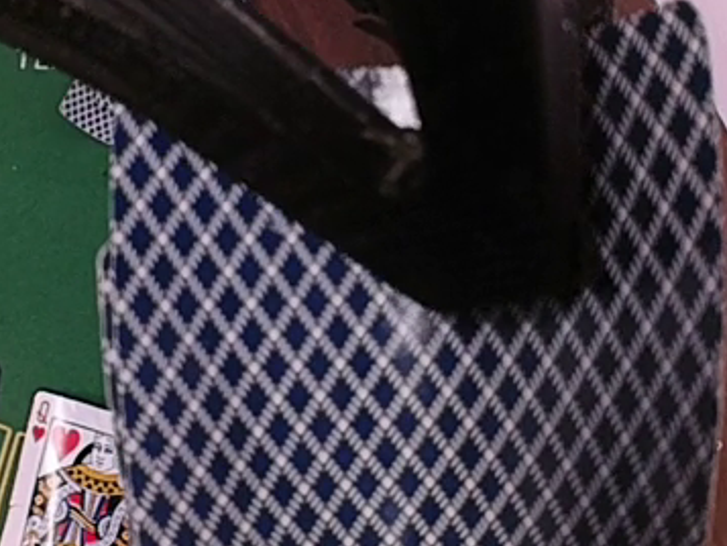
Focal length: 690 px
What's the length of the vector from the spot at (176, 282) to the spot at (100, 526)? Measure in m. Reply in plain English.
Answer: Measured in 3D, the distance from the spot at (176, 282) to the spot at (100, 526) is 0.217 m.
How far from the camera would you say the deck @ (414, 487) is? Measure in m. Reply in plain English.
Answer: The deck @ (414, 487) has a depth from the camera of 0.058 m.
What is the distance between the camera and the spot at (656, 159)? Measure in m. Reply in plain English.
Answer: The estimated depth of the spot at (656, 159) from the camera is 0.053 m.
Please report the distance between the lens and the spot at (640, 322). Measure in m. Reply in plain English.
Answer: The range from the camera to the spot at (640, 322) is 0.055 m.
